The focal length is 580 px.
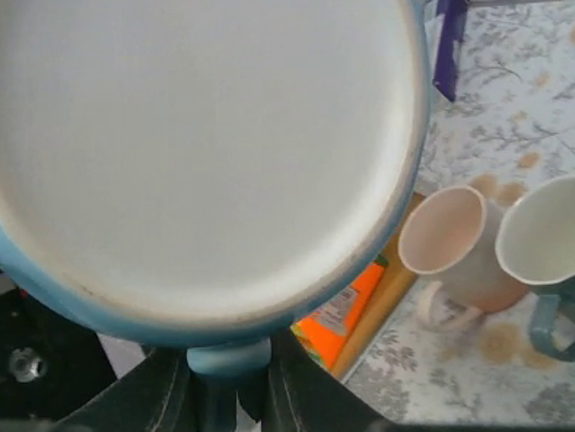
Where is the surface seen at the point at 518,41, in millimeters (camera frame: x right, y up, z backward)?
(271, 204, -709)

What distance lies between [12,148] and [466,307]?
0.495 m

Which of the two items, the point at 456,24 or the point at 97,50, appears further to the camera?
the point at 456,24

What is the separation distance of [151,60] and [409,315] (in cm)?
54.6

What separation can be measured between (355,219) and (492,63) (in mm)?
692

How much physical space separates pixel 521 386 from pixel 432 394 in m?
0.085

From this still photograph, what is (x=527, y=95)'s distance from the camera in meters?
0.649

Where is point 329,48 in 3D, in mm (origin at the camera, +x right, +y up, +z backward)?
(7, 28, -100)

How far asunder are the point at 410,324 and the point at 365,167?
51.9 cm

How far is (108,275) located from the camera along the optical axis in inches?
3.51

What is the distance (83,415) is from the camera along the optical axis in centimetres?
7.8

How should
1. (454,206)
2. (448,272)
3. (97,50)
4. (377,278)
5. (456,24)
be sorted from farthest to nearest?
(456,24) → (377,278) → (454,206) → (448,272) → (97,50)

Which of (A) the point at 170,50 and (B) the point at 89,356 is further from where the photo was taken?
(B) the point at 89,356

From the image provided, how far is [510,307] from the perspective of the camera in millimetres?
519

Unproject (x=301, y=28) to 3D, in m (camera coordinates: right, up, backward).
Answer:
(0.002, 0.031, -0.099)

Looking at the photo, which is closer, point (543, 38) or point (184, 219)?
point (184, 219)

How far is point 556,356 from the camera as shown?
0.383m

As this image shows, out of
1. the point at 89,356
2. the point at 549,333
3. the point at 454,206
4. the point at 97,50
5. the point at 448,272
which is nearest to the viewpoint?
the point at 97,50

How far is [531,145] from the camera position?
0.604 meters

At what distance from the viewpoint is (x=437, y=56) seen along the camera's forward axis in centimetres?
75.0

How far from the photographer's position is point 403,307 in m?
0.616

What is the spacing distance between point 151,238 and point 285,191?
24 mm

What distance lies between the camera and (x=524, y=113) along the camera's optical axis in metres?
0.638
